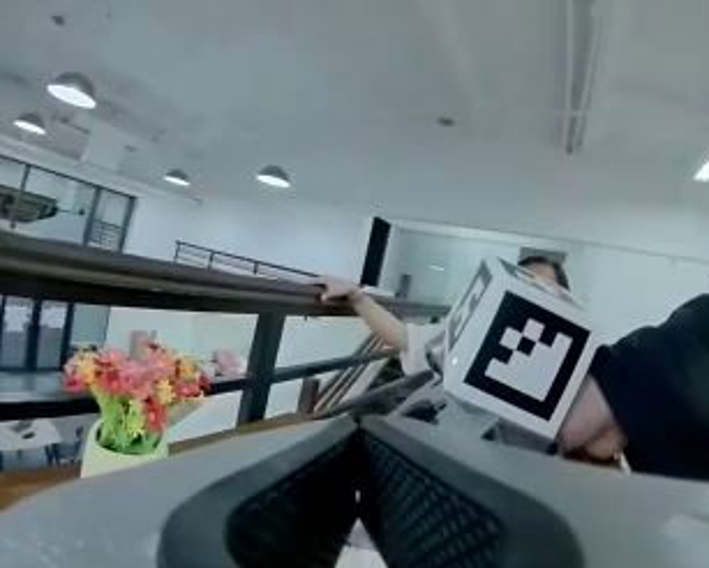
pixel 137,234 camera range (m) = 7.4
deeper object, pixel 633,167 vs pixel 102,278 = pixel 633,167
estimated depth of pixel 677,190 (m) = 3.6
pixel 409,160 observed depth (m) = 5.5
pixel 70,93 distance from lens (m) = 2.6
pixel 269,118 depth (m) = 5.6
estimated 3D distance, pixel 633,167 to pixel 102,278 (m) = 5.7
